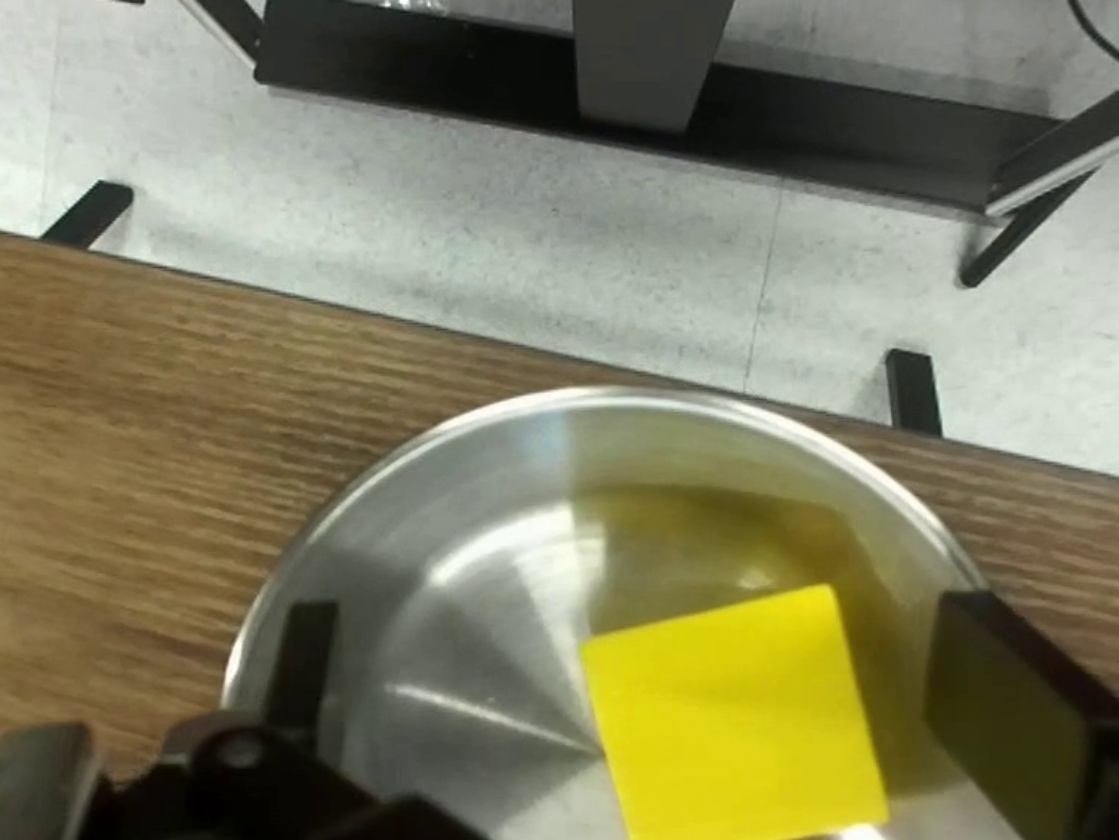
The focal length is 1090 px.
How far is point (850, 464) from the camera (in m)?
0.173
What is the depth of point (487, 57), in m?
0.838
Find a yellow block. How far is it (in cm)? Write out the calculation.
Position in the image: (736, 726)
Edge pixels: (606, 760), (863, 699)
Apparent size = sqrt((863 - 606)^2 + (760 - 699)^2) = 264 px
Physical size: about 4.1 cm
Depth = focal length * physical size / apparent size = 1090 * 4.1 / 264 = 16.9 cm
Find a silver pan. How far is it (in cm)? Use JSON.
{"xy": [432, 602], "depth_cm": 20.0}
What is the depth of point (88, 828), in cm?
10.5
